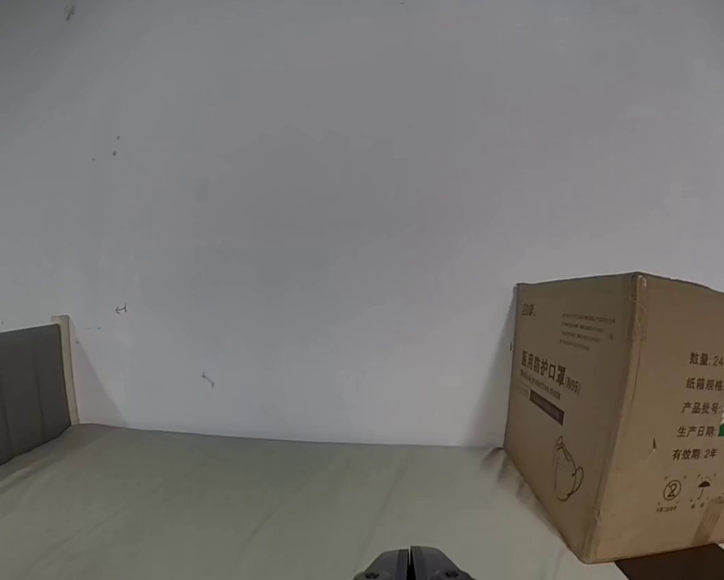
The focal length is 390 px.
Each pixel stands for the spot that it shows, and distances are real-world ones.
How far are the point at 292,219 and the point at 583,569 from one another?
1113mm

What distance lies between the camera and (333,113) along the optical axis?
114.8 cm

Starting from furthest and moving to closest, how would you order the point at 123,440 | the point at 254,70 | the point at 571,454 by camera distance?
the point at 254,70, the point at 123,440, the point at 571,454

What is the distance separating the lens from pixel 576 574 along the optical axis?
442mm

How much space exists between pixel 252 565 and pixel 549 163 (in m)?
1.254

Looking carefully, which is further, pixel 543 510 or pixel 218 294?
pixel 218 294

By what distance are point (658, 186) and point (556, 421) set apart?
36.20 inches

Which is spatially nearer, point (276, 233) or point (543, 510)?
point (543, 510)

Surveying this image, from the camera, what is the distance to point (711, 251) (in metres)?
1.007

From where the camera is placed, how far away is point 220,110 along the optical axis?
1.183 metres

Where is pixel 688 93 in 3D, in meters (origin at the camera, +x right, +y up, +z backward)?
(1.145, 0.836, -1.025)

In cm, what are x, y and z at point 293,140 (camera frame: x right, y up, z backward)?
(-21.3, 46.1, -115.7)

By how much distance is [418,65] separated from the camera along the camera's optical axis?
112.8cm

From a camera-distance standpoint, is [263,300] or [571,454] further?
[263,300]

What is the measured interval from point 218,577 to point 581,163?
137.2 centimetres

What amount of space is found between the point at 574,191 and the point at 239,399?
1.209m

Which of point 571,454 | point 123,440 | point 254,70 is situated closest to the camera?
point 571,454

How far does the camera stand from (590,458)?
548 millimetres

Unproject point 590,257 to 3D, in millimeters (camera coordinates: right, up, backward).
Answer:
(682, 128, -1064)

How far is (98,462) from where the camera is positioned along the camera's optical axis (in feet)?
2.792

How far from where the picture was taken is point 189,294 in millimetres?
1173

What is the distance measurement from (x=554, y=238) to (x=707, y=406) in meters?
0.706

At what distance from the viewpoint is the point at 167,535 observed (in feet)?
1.846
